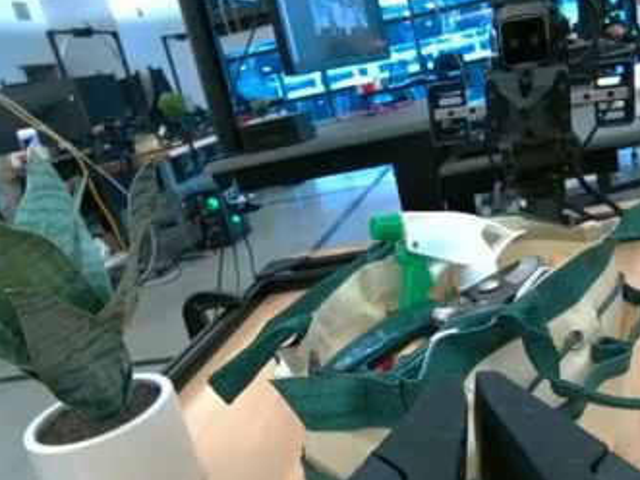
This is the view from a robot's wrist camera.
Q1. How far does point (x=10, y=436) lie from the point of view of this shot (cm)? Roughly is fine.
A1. 276

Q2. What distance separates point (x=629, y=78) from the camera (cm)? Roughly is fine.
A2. 53

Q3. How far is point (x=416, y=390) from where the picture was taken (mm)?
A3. 210

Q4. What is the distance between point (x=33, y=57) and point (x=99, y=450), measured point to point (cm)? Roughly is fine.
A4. 538

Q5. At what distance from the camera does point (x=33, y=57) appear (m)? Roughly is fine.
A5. 5.15

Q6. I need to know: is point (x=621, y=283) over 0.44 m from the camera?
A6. no

